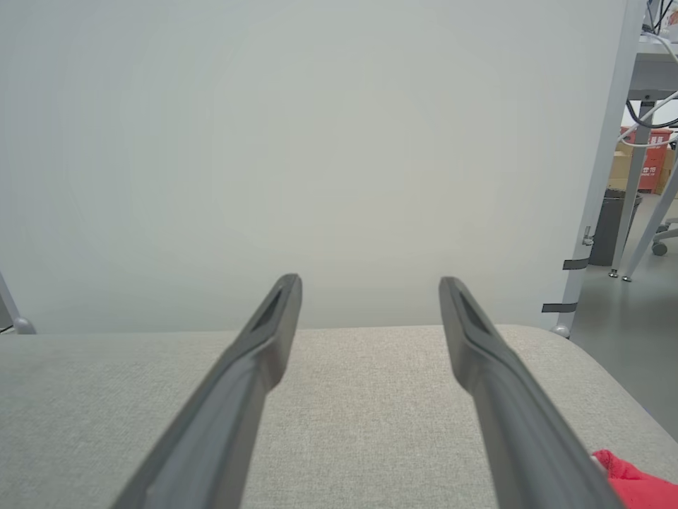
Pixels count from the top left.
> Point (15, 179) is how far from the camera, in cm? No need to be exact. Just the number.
67
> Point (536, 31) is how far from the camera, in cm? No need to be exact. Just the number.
48
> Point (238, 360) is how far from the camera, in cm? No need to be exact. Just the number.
8
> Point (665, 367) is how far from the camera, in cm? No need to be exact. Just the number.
93
